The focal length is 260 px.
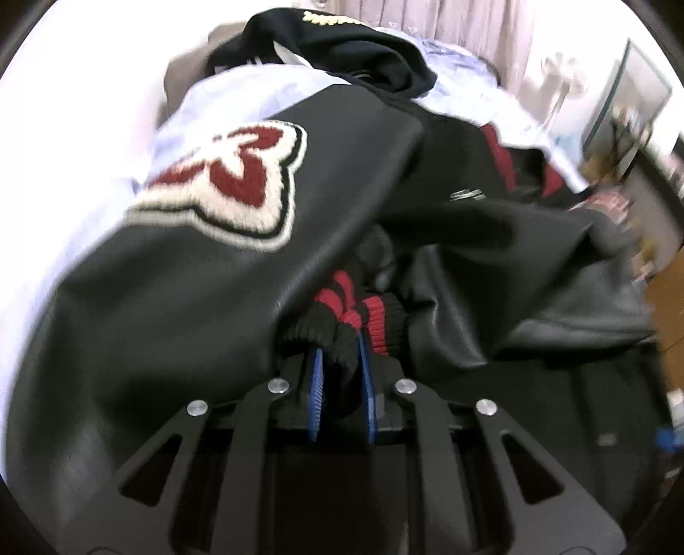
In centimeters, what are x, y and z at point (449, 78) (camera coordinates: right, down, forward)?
(35.1, -64.2, 61.8)

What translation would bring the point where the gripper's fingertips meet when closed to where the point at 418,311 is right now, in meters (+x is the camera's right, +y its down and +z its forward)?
(0.040, -0.017, 0.001)

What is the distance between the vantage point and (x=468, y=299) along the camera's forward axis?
5.04 inches

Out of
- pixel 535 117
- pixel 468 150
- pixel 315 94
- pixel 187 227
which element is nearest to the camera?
pixel 187 227

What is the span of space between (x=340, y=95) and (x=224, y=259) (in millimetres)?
176

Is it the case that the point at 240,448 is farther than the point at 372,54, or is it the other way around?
the point at 372,54

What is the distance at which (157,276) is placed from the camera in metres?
0.084

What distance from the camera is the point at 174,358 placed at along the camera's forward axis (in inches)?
3.25

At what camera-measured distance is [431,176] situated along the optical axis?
242mm

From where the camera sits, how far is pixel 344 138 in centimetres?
14.8

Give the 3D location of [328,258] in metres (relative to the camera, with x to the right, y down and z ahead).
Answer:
(-0.005, -0.008, 0.115)

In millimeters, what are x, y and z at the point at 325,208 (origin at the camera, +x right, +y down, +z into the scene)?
(-7, -32, 121)

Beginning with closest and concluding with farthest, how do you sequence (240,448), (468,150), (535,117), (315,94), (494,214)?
(240,448) < (494,214) < (315,94) < (468,150) < (535,117)

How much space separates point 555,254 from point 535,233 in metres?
0.019

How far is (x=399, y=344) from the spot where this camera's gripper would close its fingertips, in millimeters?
30

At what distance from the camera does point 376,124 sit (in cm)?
16.7

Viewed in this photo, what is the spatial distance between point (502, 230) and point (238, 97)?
0.765ft

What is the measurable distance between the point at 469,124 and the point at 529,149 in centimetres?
15.3

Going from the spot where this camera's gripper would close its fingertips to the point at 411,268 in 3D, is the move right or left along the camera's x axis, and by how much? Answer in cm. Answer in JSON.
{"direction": "right", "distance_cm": 3.8}

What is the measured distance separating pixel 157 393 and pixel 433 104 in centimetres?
53.7

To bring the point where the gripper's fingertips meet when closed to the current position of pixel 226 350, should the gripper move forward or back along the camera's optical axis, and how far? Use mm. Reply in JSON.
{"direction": "back", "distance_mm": 40}

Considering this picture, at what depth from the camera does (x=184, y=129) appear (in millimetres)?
177

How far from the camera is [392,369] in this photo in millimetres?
86

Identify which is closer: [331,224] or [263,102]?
[331,224]

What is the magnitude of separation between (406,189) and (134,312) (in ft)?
0.740

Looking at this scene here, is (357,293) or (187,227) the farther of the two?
(357,293)

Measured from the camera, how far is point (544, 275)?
0.114 meters
